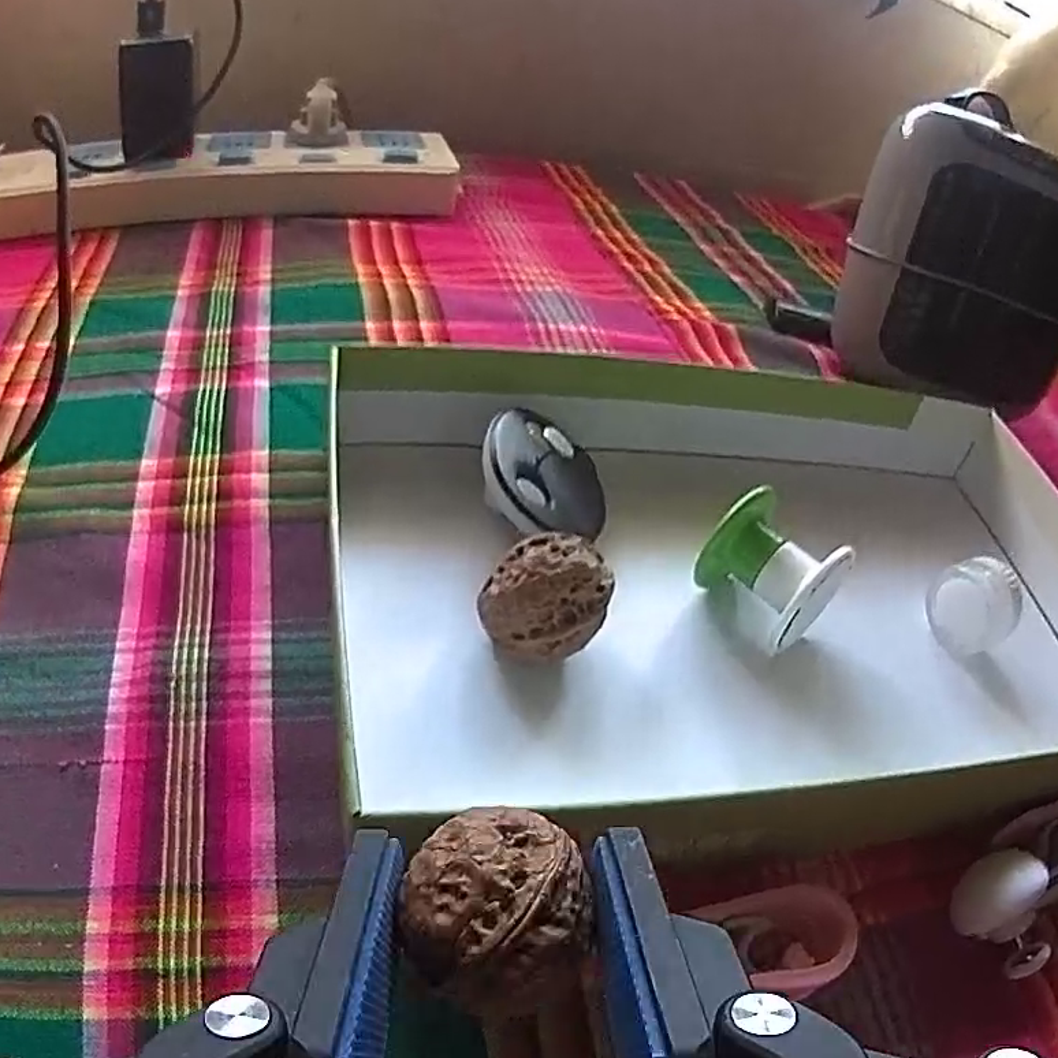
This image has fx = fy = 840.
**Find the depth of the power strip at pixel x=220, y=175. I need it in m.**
0.34m.

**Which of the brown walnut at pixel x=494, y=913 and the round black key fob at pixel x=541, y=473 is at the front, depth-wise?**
The brown walnut.

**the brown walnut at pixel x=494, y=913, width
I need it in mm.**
26mm.

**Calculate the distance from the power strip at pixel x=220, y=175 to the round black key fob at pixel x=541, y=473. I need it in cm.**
26cm.

